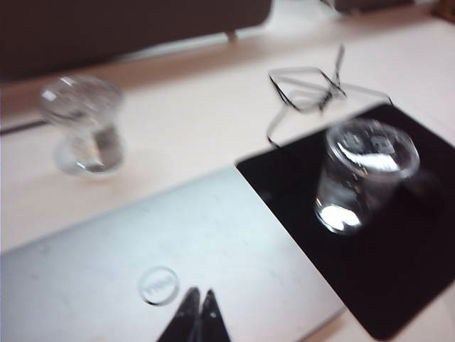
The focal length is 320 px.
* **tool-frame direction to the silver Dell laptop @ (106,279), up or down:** down
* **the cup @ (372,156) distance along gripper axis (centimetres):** 24
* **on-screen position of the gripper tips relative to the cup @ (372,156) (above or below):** below
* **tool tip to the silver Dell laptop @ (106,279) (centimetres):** 28
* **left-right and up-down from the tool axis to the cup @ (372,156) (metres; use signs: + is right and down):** +0.15, +0.07
